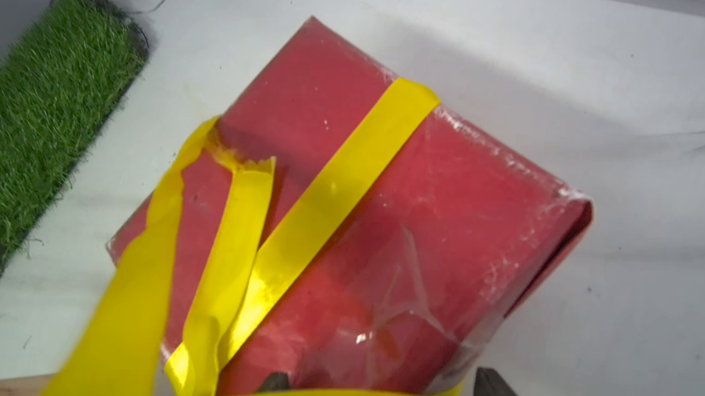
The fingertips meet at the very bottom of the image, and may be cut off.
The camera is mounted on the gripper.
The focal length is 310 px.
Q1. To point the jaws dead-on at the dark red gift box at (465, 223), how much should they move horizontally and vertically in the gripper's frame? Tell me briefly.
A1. You'd move 0.025 metres right and 0.044 metres up.

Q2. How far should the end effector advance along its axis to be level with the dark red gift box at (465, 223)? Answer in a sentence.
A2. Along where the gripper points, the separation between its tips and the dark red gift box at (465, 223) is 0.018 metres.

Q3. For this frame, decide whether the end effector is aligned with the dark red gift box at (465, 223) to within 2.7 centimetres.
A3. No

